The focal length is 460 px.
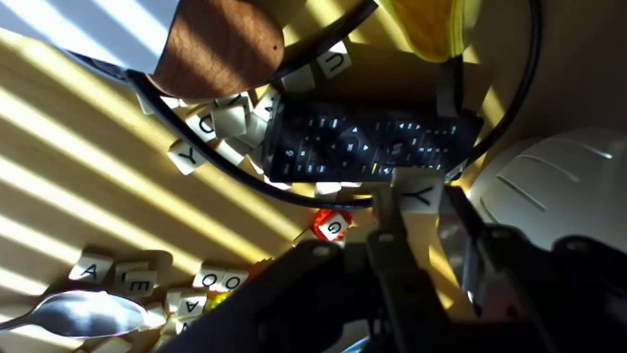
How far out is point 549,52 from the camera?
13.61 inches

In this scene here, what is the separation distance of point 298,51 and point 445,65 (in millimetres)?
106

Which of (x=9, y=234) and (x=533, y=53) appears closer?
(x=9, y=234)

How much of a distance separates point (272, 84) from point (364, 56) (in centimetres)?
6.2

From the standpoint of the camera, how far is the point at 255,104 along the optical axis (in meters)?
0.28

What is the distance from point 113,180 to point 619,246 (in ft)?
0.93

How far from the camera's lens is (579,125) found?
41.3 centimetres

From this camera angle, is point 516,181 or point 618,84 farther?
point 618,84

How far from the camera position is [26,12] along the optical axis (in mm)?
188

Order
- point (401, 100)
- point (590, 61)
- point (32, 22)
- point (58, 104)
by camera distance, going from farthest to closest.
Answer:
point (590, 61) → point (401, 100) → point (58, 104) → point (32, 22)

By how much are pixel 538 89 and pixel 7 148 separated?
36.6 centimetres

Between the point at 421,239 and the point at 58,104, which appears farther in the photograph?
the point at 421,239

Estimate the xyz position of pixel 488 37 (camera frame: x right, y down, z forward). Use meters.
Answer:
(0.124, -0.098, 0.315)

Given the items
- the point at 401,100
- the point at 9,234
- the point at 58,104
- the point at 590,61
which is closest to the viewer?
the point at 58,104

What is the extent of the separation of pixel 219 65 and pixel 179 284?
168mm

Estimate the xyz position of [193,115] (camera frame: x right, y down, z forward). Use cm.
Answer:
(-6.8, -3.5, 26.3)

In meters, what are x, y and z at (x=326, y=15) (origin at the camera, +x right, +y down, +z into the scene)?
(0.008, -0.094, 0.262)

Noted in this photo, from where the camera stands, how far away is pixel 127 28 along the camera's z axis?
20.0 centimetres

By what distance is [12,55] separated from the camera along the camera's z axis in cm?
21.7

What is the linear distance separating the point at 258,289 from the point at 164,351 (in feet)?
0.08

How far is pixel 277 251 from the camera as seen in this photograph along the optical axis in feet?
1.14

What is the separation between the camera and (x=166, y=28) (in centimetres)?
20.4

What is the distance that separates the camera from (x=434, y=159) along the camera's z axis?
318mm
